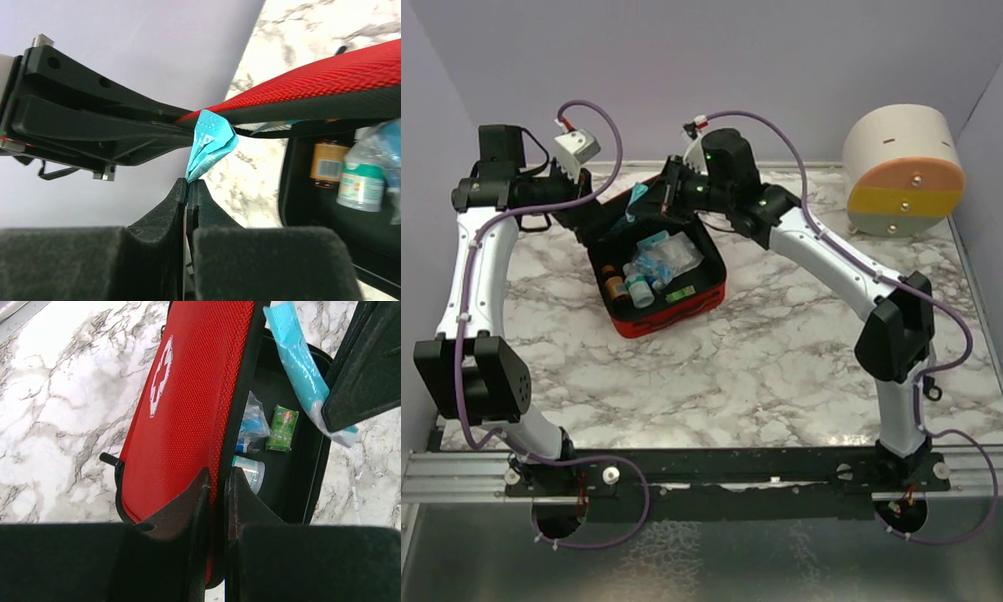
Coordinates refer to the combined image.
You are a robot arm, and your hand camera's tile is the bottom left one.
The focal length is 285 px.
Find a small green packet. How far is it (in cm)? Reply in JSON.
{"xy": [283, 427], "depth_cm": 39.6}
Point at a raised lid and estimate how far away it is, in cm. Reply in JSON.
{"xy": [196, 384], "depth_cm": 15.6}
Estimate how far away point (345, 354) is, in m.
0.119
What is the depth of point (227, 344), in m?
0.136
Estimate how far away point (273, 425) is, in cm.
39.8
